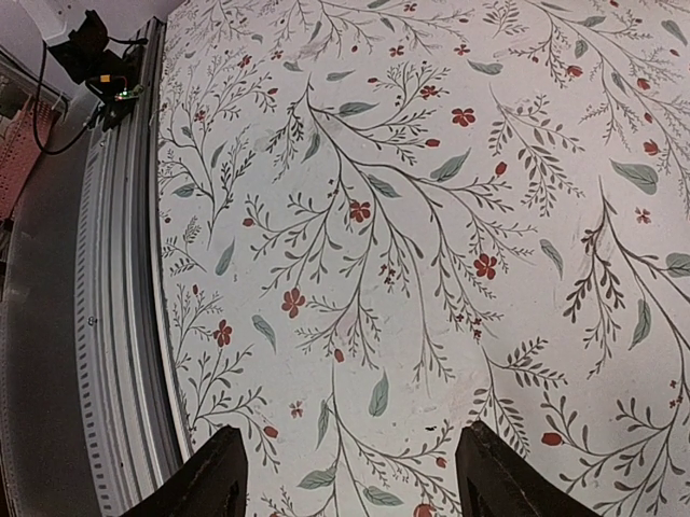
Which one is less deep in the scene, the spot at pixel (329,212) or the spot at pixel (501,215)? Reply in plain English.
The spot at pixel (501,215) is closer to the camera.
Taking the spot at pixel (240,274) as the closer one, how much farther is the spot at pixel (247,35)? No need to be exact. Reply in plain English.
My estimate is 109 mm.
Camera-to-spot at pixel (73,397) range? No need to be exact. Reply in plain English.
About 314 mm.
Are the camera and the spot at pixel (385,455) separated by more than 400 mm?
no
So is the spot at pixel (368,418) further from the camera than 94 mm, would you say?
yes
